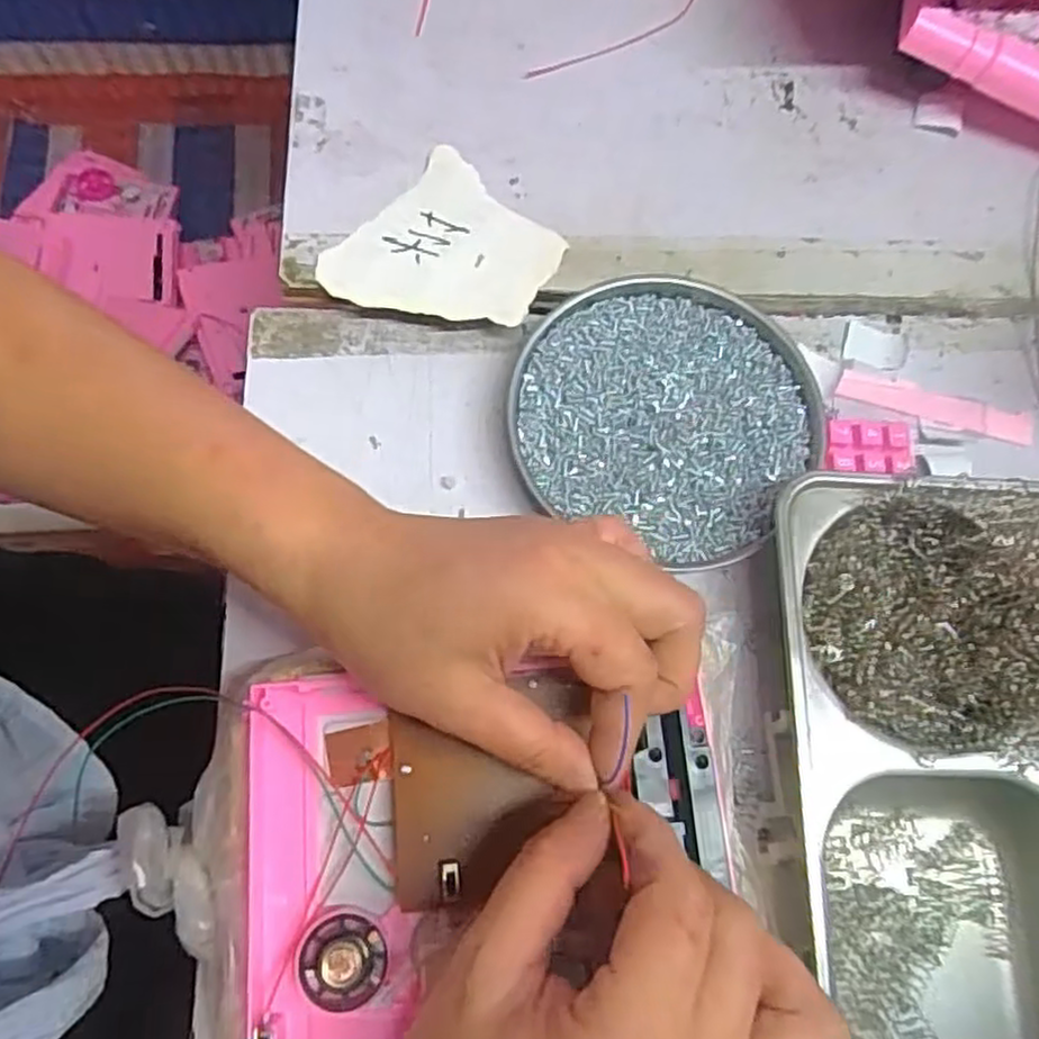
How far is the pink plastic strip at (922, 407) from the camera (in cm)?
37.7
